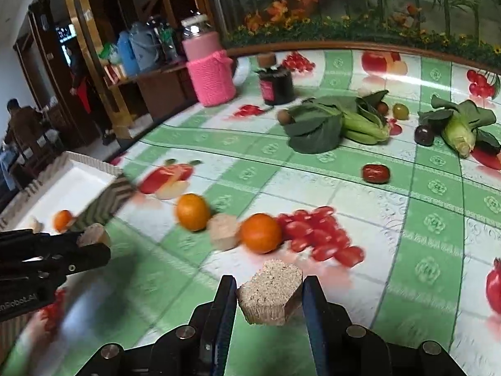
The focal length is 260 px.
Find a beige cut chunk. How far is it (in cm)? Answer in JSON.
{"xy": [270, 298], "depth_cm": 10.7}
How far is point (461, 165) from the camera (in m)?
0.23
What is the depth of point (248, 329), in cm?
15.7
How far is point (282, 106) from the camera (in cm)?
40.0
